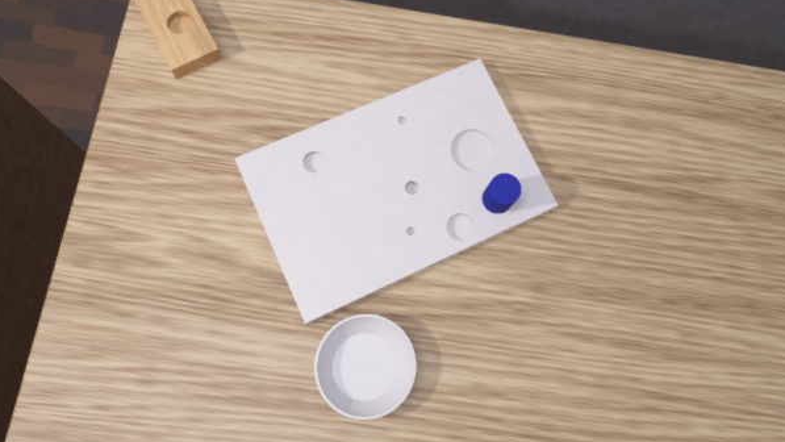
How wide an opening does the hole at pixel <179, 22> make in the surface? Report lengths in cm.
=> 2.0 cm
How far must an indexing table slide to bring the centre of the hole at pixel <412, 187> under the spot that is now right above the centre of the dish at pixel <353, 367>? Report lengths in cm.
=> 13.5 cm
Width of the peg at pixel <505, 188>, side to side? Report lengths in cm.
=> 2.4 cm
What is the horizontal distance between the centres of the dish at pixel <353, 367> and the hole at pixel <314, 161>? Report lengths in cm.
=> 15.5 cm
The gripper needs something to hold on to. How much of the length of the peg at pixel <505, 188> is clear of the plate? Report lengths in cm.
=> 3.2 cm
